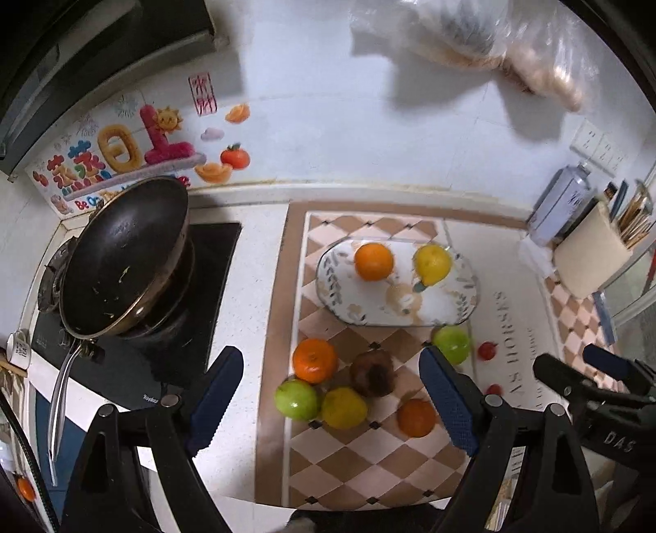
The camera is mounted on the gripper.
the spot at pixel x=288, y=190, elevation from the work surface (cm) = 3
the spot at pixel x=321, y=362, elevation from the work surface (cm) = 5
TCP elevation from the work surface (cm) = 24
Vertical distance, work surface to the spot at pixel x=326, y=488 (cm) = 0
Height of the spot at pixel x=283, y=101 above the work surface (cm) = 23
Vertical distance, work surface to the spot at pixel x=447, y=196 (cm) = 4
